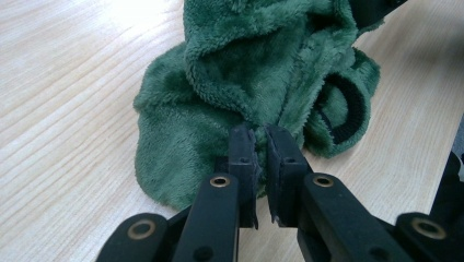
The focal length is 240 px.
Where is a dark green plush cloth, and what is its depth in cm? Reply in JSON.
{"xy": [266, 67], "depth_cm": 12.9}
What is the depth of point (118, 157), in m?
0.154
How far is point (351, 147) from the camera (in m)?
0.169
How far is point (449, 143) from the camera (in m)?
0.175
